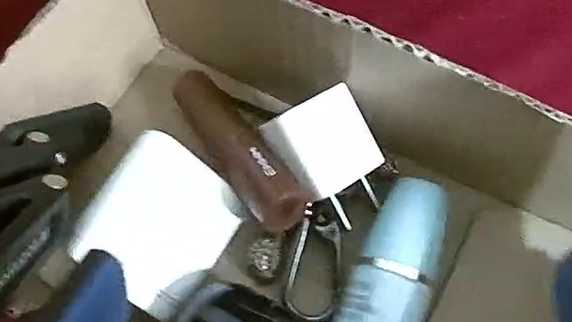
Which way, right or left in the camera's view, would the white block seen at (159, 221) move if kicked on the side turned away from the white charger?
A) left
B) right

B

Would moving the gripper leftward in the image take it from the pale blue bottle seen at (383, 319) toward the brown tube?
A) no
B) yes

B

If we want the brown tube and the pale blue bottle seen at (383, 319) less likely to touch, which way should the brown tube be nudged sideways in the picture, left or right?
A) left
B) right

A

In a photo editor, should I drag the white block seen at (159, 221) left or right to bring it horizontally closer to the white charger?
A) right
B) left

A

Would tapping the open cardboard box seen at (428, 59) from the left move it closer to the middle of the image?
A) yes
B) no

B

